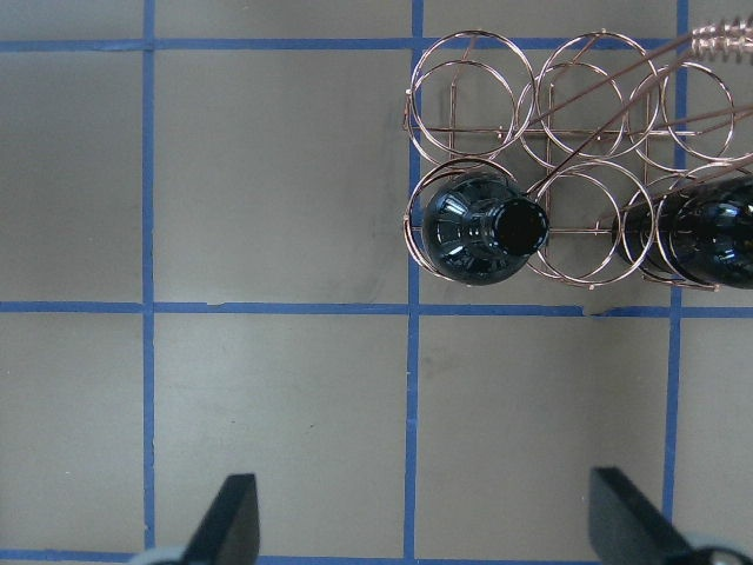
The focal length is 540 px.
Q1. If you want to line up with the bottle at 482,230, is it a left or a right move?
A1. Measured against the claw, the bottle at 482,230 lies right.

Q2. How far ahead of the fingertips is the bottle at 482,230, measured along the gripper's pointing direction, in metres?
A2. The forward offset of the bottle at 482,230 from the gripper's fingertips along the approach axis is 0.102 m.

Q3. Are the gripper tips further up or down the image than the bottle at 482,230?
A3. In the image, the gripper tips appear further down.

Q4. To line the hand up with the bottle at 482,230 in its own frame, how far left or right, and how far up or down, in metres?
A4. The in-plane displacement from the gripper axis to the bottle at 482,230 amounts to 0.036 m right and 0.074 m up.

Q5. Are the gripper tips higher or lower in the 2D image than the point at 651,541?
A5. The gripper tips are higher in the 2D image.

